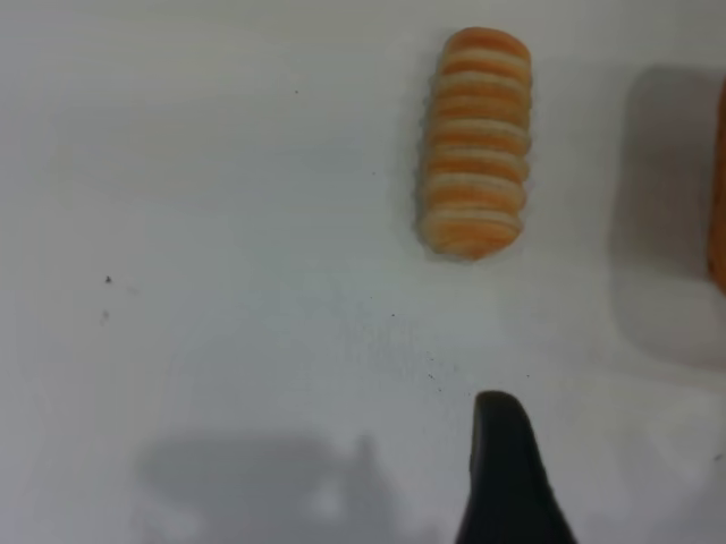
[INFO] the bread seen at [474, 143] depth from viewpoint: 406 mm
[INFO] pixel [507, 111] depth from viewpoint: 414 mm
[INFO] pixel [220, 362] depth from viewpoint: 389 mm
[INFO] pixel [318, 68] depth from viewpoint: 445 mm
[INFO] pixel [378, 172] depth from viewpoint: 432 mm
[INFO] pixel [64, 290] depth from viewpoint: 388 mm
